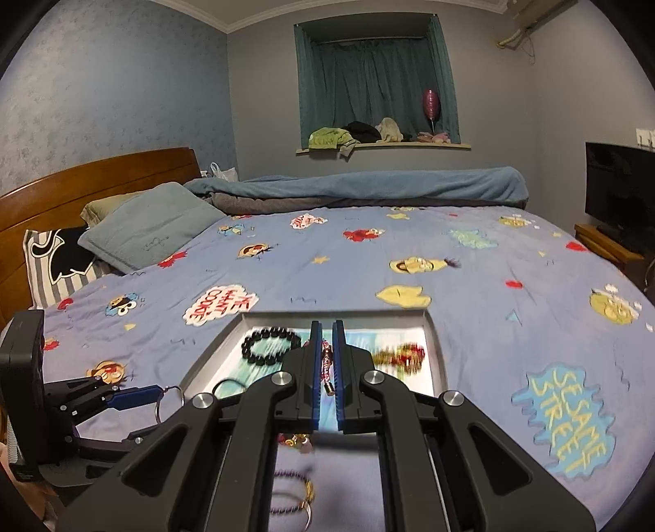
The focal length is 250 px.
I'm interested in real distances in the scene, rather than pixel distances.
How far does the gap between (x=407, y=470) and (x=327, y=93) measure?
9.715ft

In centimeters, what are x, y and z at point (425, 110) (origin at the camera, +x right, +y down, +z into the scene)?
(109.7, -170.9, 218.5)

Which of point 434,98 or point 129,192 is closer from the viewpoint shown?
point 129,192

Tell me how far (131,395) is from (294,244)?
65.5cm

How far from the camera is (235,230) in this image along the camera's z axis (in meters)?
0.983

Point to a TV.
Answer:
(620,192)

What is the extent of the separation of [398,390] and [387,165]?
231.2 cm

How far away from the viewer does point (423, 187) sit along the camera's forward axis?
41.08 inches

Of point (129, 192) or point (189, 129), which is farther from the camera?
point (189, 129)

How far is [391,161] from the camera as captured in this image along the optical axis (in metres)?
2.075

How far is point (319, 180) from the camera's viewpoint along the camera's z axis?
1199 mm

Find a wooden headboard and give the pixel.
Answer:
(94,184)

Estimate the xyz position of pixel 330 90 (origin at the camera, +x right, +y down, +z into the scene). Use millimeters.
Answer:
(68, -1960, 2282)

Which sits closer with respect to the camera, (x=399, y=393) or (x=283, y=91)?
(x=399, y=393)

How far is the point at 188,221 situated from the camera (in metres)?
1.048

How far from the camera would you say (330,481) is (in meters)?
0.163

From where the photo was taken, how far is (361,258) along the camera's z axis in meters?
0.620

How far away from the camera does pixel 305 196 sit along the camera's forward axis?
117.9 centimetres

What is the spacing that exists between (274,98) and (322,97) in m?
0.535
